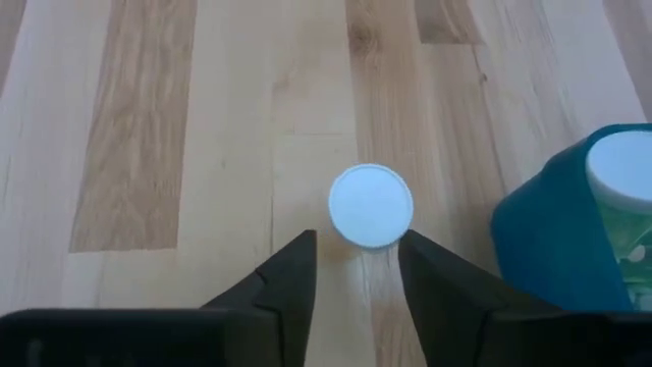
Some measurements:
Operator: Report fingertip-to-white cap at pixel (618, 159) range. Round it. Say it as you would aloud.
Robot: three inches
